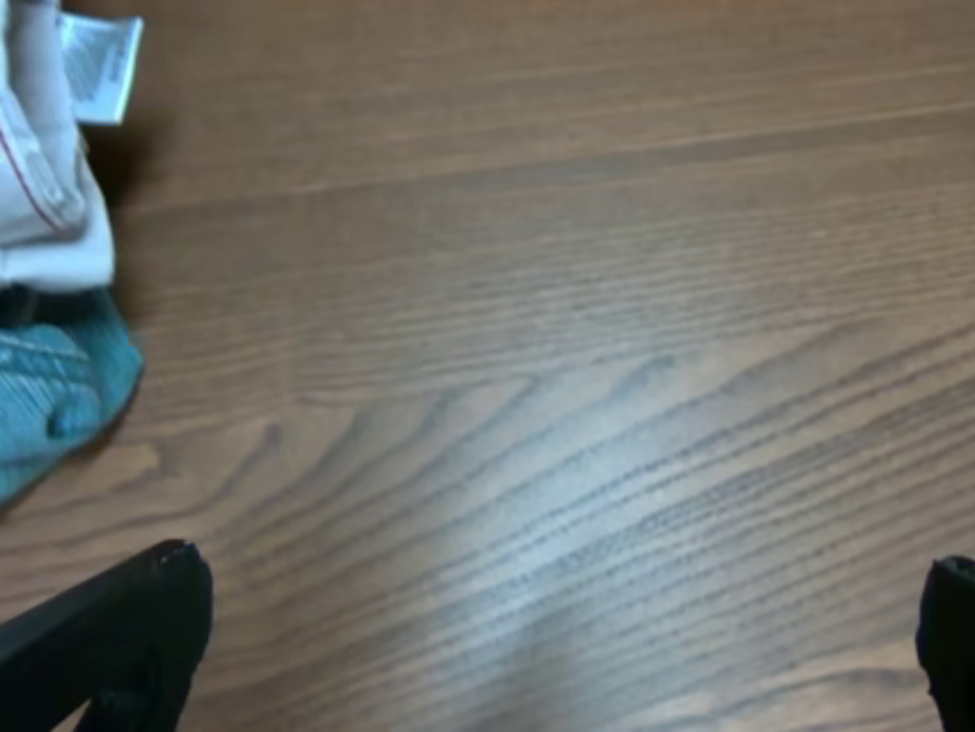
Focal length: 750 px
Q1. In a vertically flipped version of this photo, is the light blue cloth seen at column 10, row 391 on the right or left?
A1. left

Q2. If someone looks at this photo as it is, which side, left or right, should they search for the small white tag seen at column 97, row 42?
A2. left

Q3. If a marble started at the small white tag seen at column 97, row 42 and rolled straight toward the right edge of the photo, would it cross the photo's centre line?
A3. yes

